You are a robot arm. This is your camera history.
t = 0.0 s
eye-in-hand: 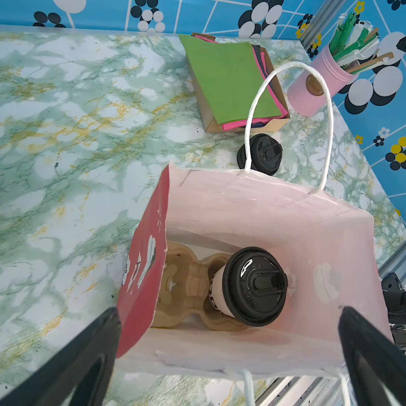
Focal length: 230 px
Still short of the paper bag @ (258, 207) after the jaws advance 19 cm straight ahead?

No

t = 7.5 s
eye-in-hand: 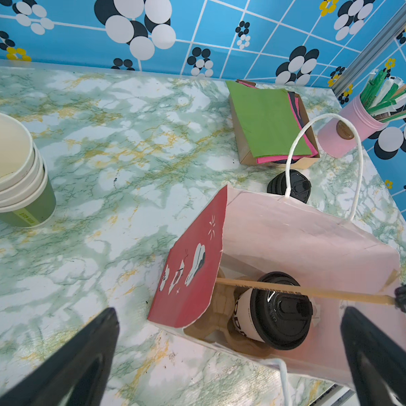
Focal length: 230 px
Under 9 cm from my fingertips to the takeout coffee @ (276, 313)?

No

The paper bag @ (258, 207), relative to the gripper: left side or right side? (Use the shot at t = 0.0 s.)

right

